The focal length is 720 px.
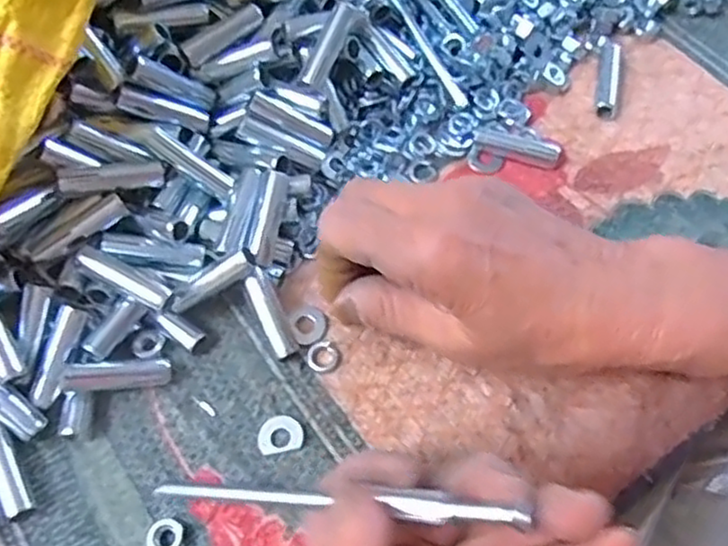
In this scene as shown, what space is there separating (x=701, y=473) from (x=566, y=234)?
1.184 ft

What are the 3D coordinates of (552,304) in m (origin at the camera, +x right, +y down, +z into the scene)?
(0.067, 0.011, 0.256)

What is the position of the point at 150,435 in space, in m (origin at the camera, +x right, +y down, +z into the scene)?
(-0.088, 0.067, 0.296)

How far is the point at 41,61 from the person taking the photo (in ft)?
0.861

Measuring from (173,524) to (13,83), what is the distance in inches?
6.82

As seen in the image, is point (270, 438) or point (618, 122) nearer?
point (270, 438)

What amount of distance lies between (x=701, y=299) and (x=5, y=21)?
0.882 ft

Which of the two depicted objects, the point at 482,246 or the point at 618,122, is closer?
the point at 482,246

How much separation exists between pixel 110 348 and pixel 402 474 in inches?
5.44

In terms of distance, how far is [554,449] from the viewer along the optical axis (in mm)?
308

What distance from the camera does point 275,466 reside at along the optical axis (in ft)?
0.948

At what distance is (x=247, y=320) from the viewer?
321 mm

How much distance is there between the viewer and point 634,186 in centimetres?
35.6

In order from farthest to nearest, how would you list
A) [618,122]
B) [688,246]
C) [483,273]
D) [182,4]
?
1. [618,122]
2. [182,4]
3. [688,246]
4. [483,273]

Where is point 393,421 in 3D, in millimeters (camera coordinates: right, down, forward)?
(12, 62, 298)

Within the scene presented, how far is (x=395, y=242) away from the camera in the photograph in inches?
10.13

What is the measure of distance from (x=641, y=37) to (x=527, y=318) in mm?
226

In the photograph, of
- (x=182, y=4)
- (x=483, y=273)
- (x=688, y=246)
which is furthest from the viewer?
(x=182, y=4)

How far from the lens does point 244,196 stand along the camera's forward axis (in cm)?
32.0

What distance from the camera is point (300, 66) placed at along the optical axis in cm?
35.0

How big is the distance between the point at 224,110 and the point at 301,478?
17.3 cm

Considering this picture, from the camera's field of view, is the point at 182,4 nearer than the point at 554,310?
No

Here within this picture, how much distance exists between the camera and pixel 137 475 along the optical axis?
0.287 meters
